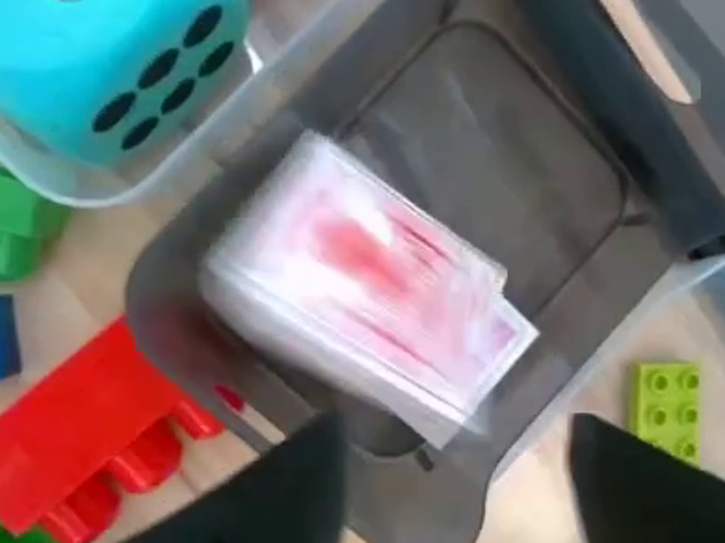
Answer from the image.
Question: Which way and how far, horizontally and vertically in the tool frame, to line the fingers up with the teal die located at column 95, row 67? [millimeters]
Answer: Move the gripper 95mm left and 66mm up.

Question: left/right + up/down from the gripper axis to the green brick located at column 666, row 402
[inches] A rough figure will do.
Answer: The gripper should go 4in right and 3in down.

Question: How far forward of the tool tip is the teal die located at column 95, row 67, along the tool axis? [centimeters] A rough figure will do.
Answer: Close to 8cm.

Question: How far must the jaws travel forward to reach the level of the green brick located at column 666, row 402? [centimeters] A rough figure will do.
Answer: The green brick located at column 666, row 402: 16cm.

